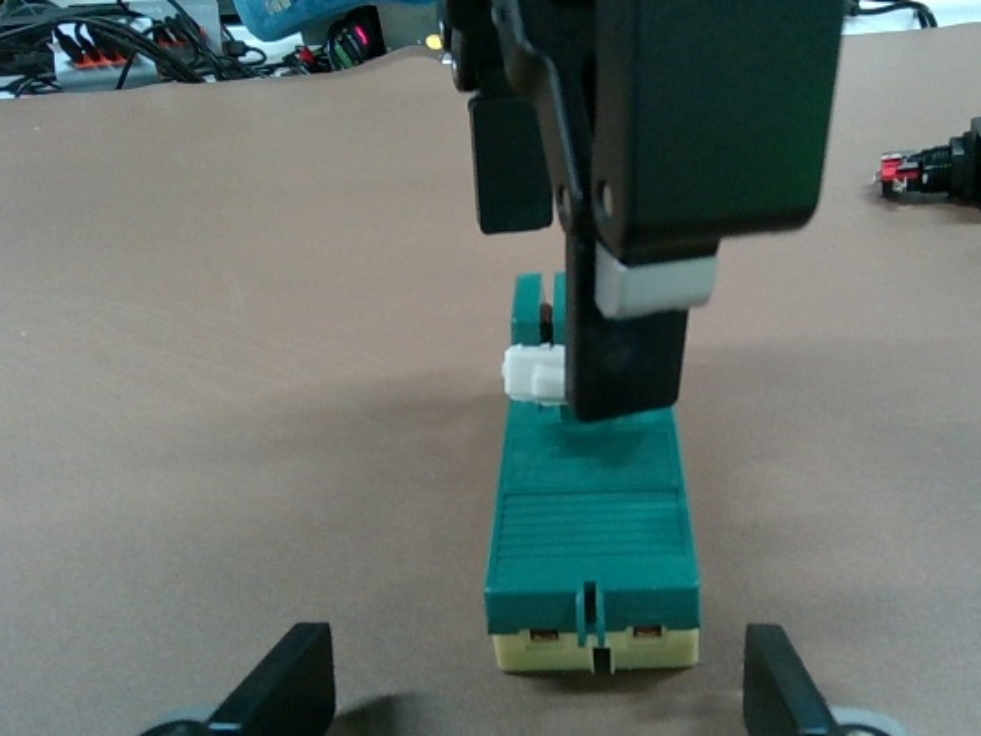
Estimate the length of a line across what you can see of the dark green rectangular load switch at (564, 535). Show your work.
Physical size ≈ 4.2 cm
Edge pixels: (492, 535), (692, 535)
Apparent size = 692 − 492 = 200 px
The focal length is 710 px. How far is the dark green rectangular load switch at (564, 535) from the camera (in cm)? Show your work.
Distance from the camera = focal length × physical size / apparent size = 710 × 4.2 / 200 = 14.9 cm
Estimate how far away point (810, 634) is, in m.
0.159
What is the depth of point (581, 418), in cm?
14.6
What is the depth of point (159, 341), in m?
0.280
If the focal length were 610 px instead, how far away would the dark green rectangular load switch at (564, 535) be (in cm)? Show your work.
Distance from the camera = focal length × physical size / apparent size = 610 × 4.2 / 200 = 12.8 cm
